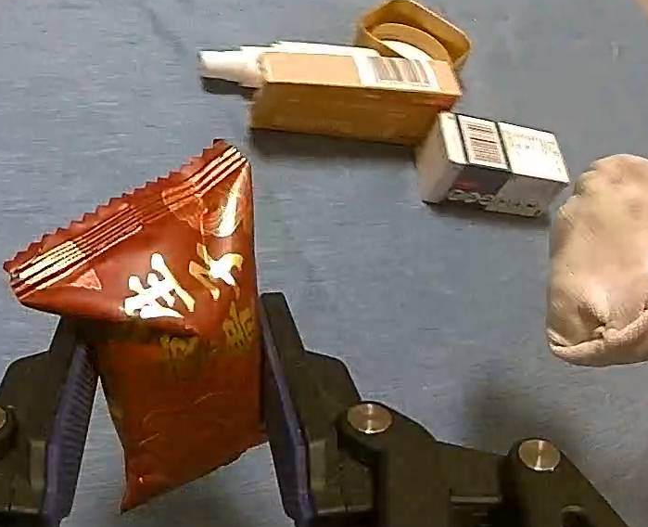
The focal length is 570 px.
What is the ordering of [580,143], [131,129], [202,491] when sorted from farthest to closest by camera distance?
[580,143]
[131,129]
[202,491]

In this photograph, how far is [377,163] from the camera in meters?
0.295

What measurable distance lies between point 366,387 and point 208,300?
0.148 m

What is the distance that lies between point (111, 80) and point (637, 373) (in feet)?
1.076

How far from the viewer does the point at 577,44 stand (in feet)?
1.436

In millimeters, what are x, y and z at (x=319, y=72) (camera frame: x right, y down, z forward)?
(0, -87, 252)

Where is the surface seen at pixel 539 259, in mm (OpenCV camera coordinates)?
(118, 2, 295)

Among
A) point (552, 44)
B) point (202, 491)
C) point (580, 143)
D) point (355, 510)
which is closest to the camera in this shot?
point (355, 510)

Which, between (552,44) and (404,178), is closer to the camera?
(404,178)

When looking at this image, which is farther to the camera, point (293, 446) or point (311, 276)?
point (311, 276)

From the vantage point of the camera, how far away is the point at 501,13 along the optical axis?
424 millimetres

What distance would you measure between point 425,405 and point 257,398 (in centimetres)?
14.1

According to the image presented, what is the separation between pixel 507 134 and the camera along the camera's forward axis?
0.946ft

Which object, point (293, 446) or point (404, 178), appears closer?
point (293, 446)

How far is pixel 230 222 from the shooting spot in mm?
104

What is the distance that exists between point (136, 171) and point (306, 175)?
8.2 centimetres

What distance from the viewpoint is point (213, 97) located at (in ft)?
0.941

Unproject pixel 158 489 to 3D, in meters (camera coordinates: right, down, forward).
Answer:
(-0.034, 0.052, 0.119)

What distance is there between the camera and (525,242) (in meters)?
0.298

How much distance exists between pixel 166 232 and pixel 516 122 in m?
0.308

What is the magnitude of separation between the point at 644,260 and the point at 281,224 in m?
0.161

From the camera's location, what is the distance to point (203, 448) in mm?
114

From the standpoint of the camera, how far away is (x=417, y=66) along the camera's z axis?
273 millimetres
